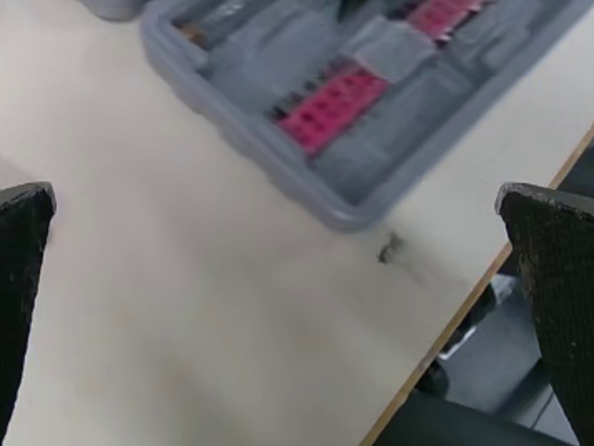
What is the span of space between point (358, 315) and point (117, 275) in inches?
3.27

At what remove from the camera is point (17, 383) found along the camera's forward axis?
83mm

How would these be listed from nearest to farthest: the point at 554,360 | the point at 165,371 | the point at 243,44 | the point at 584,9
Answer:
1. the point at 554,360
2. the point at 165,371
3. the point at 243,44
4. the point at 584,9

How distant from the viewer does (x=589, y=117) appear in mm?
294

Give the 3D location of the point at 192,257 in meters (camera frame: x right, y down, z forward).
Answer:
(-0.036, 0.011, 0.226)

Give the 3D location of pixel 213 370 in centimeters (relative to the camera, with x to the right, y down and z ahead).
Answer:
(-2.7, 4.7, 21.4)

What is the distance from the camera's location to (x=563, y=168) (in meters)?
0.28

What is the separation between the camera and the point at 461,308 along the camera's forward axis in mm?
244

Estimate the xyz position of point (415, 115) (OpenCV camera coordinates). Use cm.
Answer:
(4.6, -4.3, 26.4)

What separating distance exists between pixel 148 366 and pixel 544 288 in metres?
0.14

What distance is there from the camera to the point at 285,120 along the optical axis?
0.24 m

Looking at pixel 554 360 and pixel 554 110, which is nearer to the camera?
pixel 554 360

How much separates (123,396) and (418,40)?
6.91 inches

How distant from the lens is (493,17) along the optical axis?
11.41 inches

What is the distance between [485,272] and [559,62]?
0.378ft

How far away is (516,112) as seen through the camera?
11.22 inches

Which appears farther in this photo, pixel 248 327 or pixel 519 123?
pixel 519 123

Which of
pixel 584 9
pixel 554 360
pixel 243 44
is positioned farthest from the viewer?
pixel 584 9

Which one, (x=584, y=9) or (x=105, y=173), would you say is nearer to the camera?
(x=105, y=173)

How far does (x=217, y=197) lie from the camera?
0.778ft

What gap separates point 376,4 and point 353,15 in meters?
0.01

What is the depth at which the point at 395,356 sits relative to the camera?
23.0 cm
